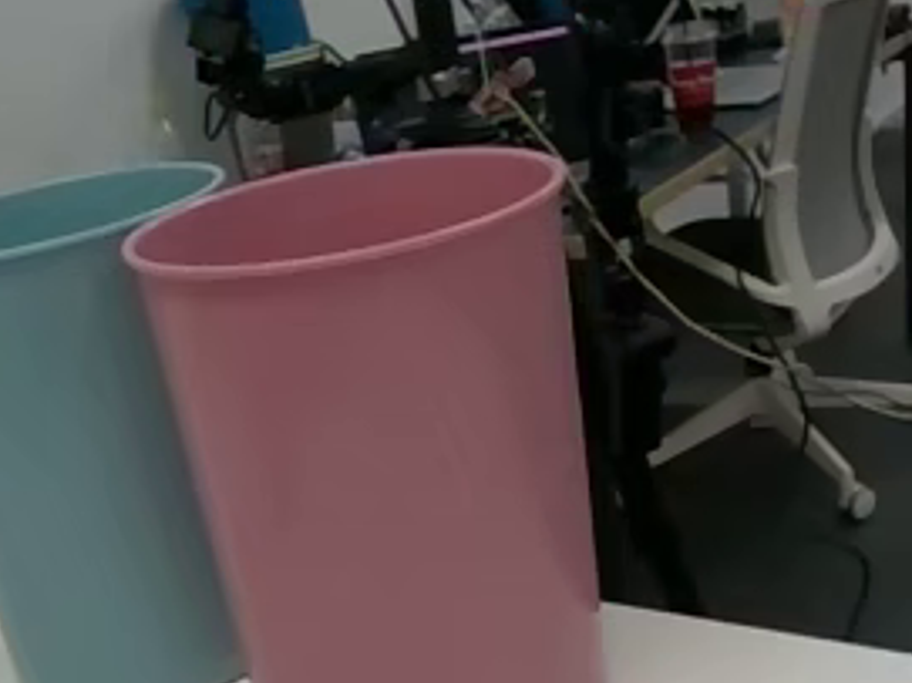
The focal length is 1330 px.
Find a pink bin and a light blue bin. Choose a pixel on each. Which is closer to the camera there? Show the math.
Pink bin: pixel (381, 428), depth ≈ 44.1 cm
Light blue bin: pixel (35, 361), depth ≈ 53.8 cm
Comparison: 44.1 < 53.8
Closer to the camera: pink bin
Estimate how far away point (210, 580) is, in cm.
59.8
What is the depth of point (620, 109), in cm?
98.7
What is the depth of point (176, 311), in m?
0.45
